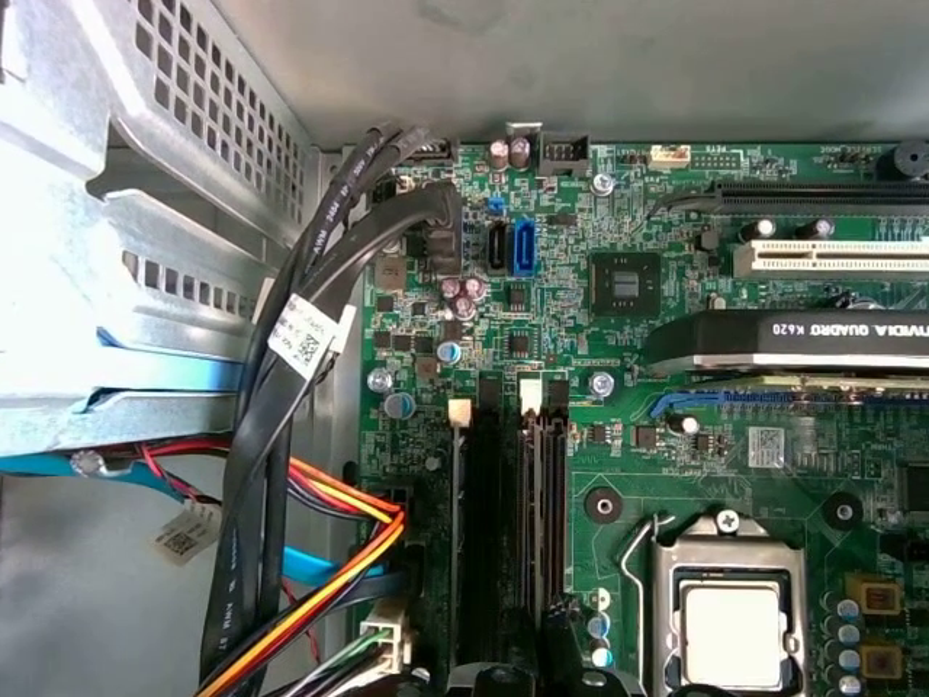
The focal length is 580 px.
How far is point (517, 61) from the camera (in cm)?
15.1
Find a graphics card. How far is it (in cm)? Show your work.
Location: (815, 341)
Opposite edges: (784, 311), (785, 370)
Size in the image = √((785 - 784)² + (370 - 311)²) = 59 px
Physical size ≈ 1.2 cm
Distance from the camera = focal length · physical size / size in the image = 580 · 1.2 / 59 = 11.8 cm
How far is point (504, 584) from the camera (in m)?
0.175
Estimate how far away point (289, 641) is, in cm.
13.8
